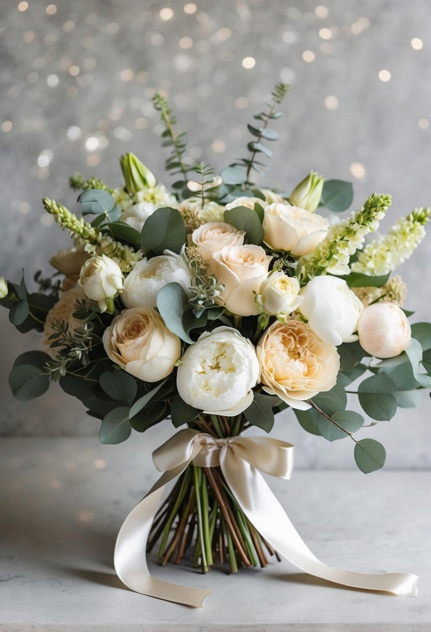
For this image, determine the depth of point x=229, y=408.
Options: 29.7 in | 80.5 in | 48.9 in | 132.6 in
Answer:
29.7 in
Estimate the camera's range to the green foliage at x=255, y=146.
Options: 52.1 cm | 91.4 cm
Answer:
91.4 cm
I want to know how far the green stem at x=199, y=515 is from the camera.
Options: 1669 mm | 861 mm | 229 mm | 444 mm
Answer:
861 mm
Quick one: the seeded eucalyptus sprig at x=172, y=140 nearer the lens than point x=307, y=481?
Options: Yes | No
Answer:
Yes
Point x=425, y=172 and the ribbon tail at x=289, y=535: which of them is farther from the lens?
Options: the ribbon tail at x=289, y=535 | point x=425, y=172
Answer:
point x=425, y=172
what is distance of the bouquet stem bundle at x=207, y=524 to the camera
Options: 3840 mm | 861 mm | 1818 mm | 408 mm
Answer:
861 mm
